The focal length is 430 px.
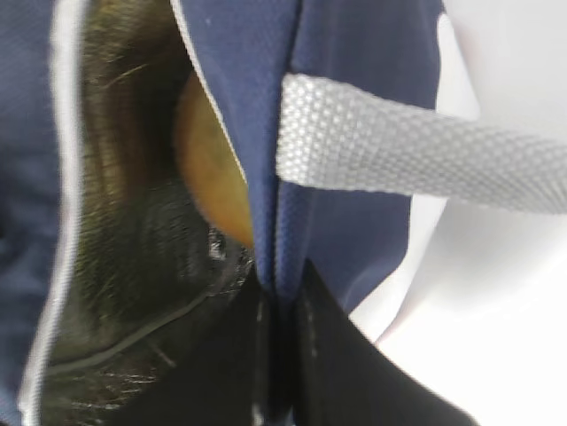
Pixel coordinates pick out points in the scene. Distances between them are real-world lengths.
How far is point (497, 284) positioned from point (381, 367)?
0.19 metres

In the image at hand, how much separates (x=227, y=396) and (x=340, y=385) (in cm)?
1.7

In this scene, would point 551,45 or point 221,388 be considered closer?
point 221,388

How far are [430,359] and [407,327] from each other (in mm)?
22

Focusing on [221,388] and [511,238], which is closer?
[221,388]

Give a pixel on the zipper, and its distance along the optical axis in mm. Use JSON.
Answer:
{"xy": [281, 292], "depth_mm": 97}

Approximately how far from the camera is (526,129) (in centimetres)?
22.0

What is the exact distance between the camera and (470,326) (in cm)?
24.5

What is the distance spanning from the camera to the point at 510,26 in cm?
22.5

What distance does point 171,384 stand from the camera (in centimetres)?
6.6

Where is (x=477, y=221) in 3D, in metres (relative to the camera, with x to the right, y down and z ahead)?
(0.104, 0.013, 0.238)

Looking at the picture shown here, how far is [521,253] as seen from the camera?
0.731ft

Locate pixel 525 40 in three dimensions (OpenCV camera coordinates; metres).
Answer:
(0.120, -0.078, 0.220)

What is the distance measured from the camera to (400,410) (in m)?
0.06

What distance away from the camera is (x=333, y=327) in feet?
0.27

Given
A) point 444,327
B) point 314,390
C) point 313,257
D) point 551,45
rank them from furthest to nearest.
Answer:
point 444,327 > point 551,45 > point 313,257 > point 314,390

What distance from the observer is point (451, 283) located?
0.828 ft
